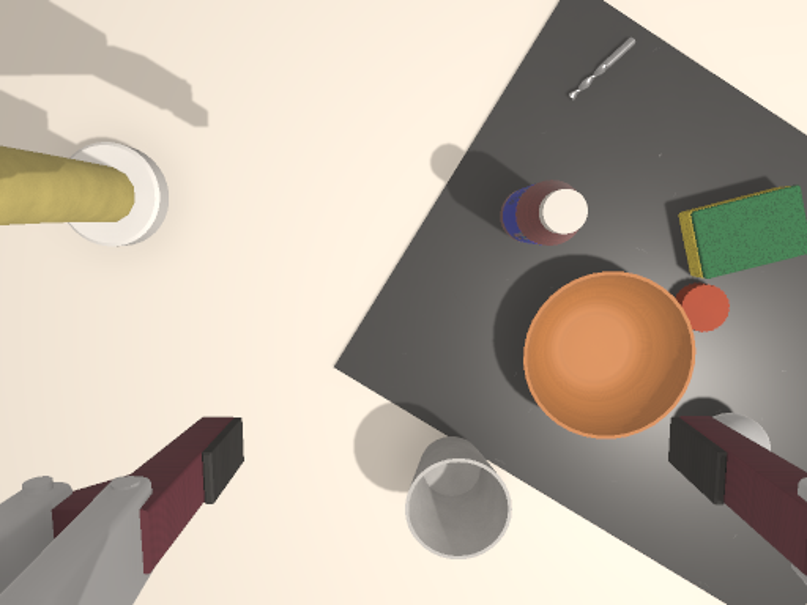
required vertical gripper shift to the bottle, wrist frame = Up 5.9 centimeters.
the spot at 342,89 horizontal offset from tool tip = Left 7.2 centimeters.
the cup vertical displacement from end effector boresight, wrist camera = Down 20.5 centimeters.
